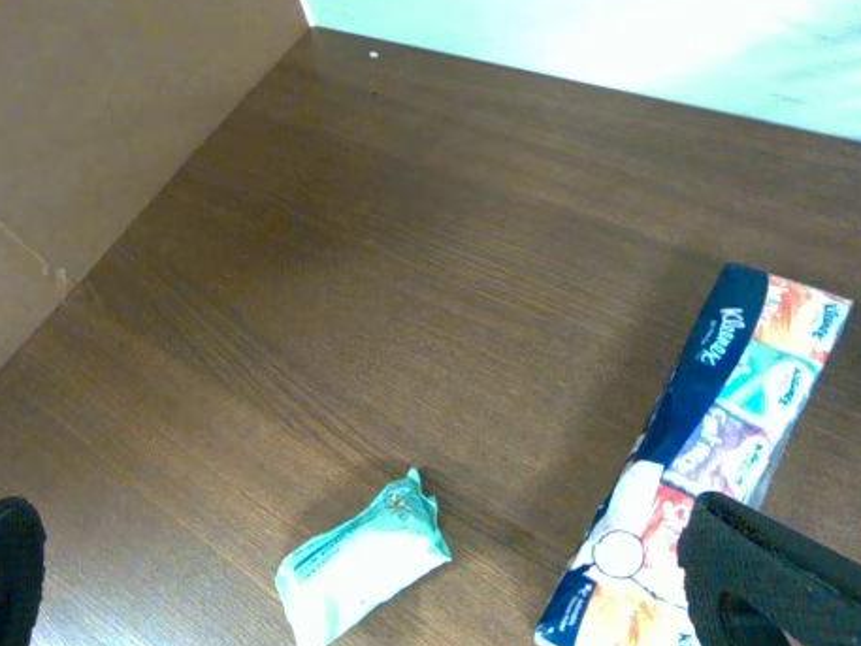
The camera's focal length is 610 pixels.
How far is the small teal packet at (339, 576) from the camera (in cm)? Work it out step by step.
Actual size ≈ 11.1 cm
Endpoints: (286, 613), (437, 510)
Apparent size = √((437 − 286)² + (613 − 510)²) = 183 px
Distance from the camera = focal length × actual size / apparent size = 610 × 11.1 / 183 = 37.0 cm
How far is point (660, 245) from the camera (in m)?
0.479
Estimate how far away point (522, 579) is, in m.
0.382
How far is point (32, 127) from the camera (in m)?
0.508
